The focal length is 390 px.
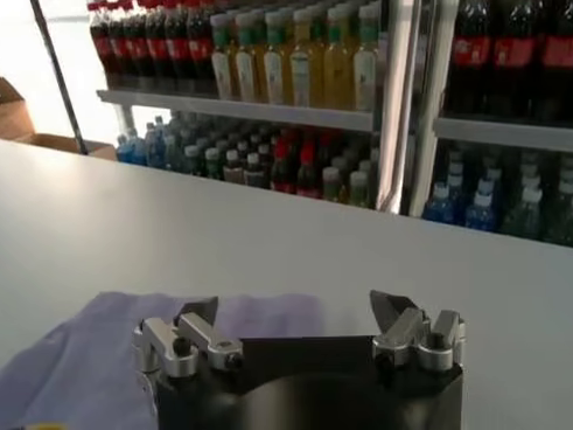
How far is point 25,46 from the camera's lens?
2282 mm

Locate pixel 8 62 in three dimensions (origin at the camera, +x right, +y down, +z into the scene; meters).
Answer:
(-1.761, -0.964, 2.441)

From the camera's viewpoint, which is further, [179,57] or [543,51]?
[179,57]

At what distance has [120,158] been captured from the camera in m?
1.254

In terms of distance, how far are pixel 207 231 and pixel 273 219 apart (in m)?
0.059

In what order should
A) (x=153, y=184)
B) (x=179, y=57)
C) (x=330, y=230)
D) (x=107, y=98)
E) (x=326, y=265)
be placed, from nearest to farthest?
(x=326, y=265) < (x=330, y=230) < (x=153, y=184) < (x=179, y=57) < (x=107, y=98)

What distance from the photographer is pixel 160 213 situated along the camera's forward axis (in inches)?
14.40

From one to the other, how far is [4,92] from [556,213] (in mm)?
3011

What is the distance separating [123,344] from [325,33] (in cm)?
77.7

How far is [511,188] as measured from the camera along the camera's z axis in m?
0.814

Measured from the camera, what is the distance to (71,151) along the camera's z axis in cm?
232.5

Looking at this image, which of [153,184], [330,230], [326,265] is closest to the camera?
[326,265]

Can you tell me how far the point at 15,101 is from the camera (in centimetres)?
240.2

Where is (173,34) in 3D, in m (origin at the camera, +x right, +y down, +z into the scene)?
(-0.283, -0.450, 0.969)

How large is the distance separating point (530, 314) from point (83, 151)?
130.4cm

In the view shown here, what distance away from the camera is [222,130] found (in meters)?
1.232

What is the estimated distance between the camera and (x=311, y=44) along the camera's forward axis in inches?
32.64

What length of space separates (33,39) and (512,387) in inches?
108.94

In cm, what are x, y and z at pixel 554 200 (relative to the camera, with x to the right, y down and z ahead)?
(53.2, -2.9, 76.2)

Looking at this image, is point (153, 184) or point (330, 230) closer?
point (330, 230)

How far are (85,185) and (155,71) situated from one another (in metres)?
0.739

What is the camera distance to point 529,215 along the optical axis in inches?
29.28

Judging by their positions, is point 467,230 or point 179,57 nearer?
point 467,230
